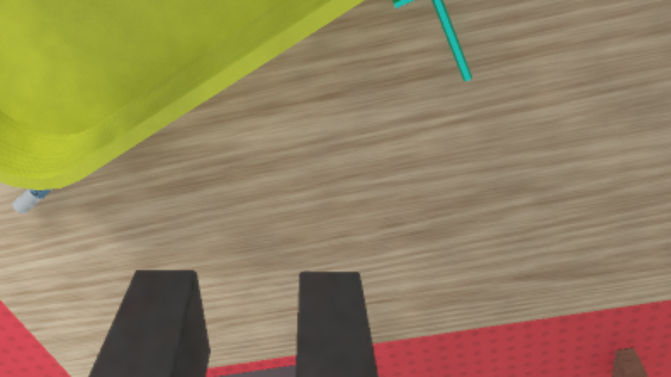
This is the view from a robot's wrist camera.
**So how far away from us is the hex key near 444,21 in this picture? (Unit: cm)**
I'd estimate 30.4 cm.

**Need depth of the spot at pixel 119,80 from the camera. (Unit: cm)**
It's roughly 32.4 cm from the lens.

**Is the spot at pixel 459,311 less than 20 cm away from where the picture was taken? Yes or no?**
no

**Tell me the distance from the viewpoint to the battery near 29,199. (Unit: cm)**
I'd say 36.7 cm.

